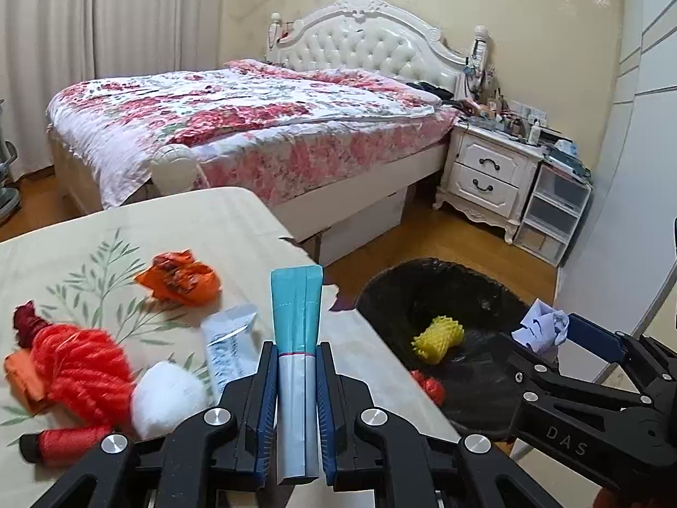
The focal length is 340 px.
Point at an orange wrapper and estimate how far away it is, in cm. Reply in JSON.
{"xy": [180, 279], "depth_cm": 23.8}
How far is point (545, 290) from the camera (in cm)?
132.7
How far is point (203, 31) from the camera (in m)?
2.502
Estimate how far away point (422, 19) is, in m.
1.696
